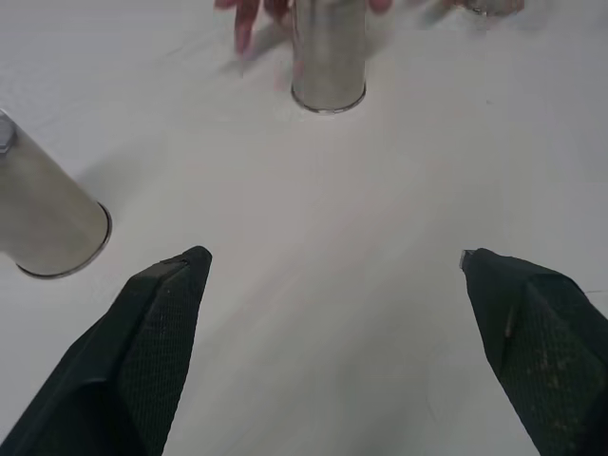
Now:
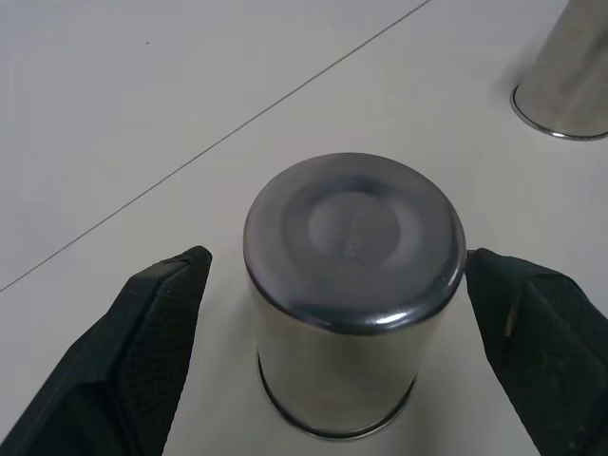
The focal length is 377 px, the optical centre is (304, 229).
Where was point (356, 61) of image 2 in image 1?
out of view
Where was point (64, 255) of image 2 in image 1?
[194, 52]
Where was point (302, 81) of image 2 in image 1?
out of view
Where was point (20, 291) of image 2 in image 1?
[173, 65]
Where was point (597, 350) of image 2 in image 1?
on the gripper
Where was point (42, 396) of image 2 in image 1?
on the gripper
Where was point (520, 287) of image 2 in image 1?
on the gripper
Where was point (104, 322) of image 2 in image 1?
on the gripper
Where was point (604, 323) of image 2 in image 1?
on the gripper
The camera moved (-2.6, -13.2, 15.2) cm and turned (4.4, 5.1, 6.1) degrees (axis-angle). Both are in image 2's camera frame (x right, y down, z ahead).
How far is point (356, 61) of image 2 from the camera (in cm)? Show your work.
In image 1: out of view, so can't triangulate
Depth ≈ 26.0 cm
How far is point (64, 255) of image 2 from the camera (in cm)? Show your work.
In image 1: (194, 52)
Lens distortion: small
Corrected for the turn = (194, 52) rotated by (-4.4, -5.1, -6.1) degrees = (144, 95)
Parallax in y = 95 - 255 = -160 px
Pixels from centre = 95 - 229 = -134 px
Depth = (focal length · move down - pixels from centre · move ahead) / parallax = (377 · (-13.2) - (-134) · 15.2) / (-160) = (-4976.4 - (-2036.8)) / (-160) = -2939.6 / (-160) = 18.4 cm
